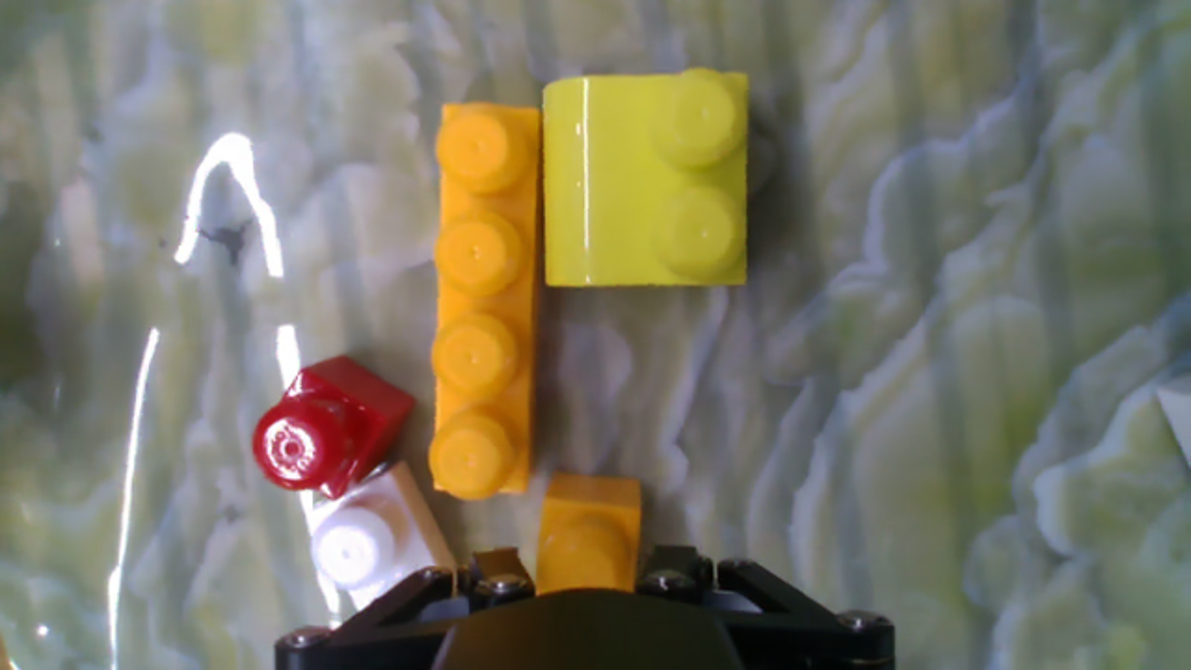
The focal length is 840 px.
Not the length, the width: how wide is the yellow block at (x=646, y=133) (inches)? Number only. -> 2.4
